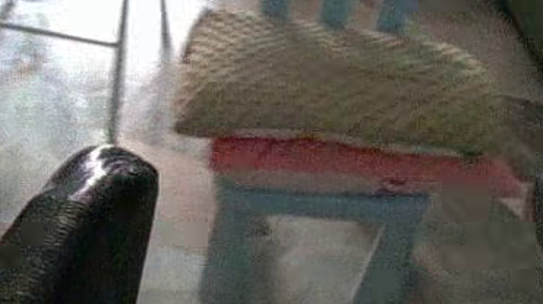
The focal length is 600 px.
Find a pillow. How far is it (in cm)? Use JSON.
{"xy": [261, 75], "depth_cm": 72.8}
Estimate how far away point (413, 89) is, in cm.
76.3
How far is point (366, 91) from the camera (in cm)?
74.5
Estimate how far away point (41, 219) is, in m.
0.074
